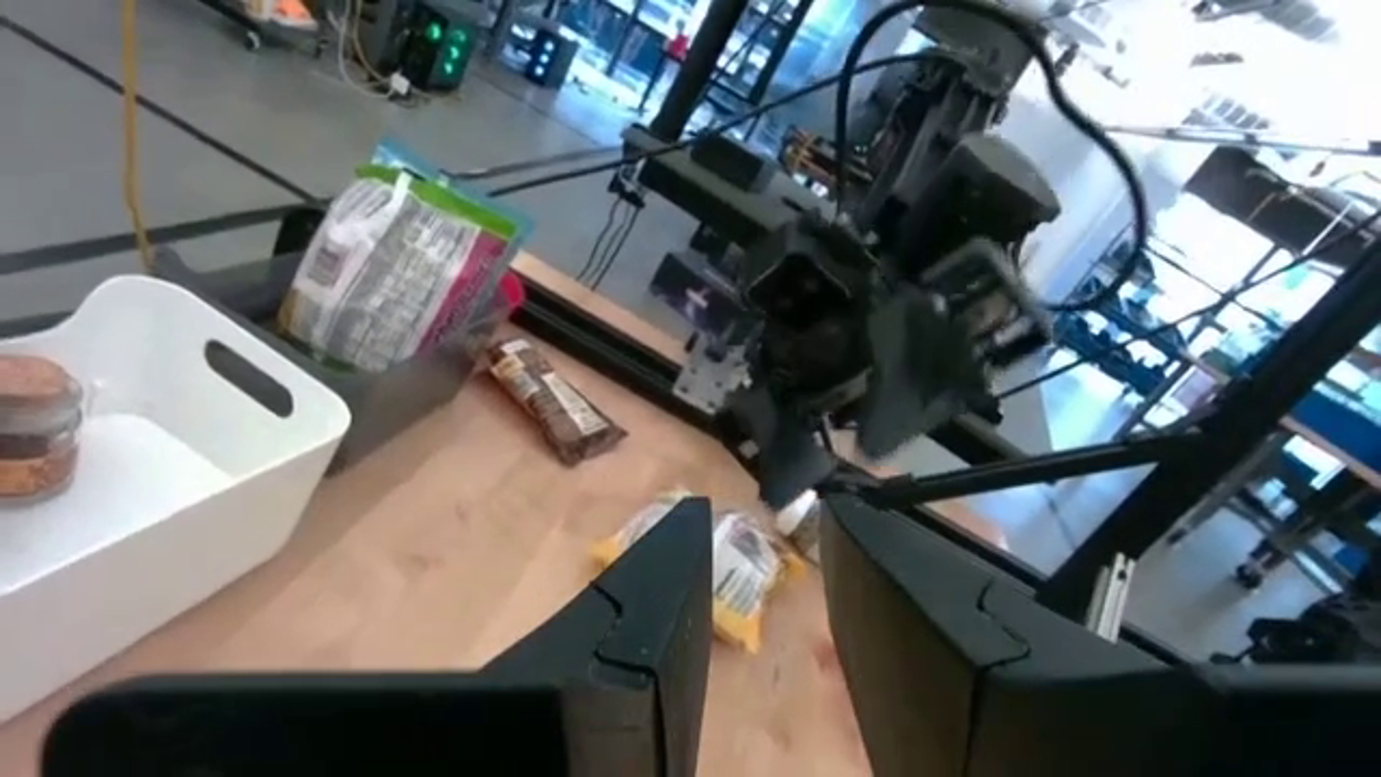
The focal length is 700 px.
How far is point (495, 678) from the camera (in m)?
0.036
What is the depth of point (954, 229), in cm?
36.6
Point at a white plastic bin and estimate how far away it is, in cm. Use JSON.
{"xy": [175, 514], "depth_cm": 24.6}
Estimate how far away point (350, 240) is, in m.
0.447
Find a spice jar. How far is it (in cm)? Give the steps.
Pixel: (39, 391)
Opposite edges: (40, 359), (40, 495)
Size in pixels = 495 - 359 = 136 px
Physical size: about 5.9 cm
Depth = focal length * physical size / size in pixels = 700 * 5.9 / 136 = 30.4 cm
